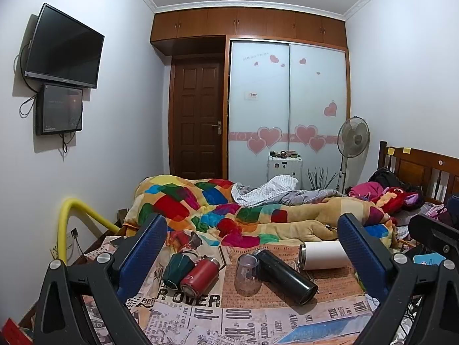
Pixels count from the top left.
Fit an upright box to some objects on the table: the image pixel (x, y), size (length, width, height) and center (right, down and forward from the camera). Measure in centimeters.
- clear glass cup: [247, 282], [5.9, 5.7, 8.6], [4.3, 26.5, 47.3] cm
- dark green mug: [179, 265], [8.4, 5.5, 7.3], [-14.6, 27.4, 48.5] cm

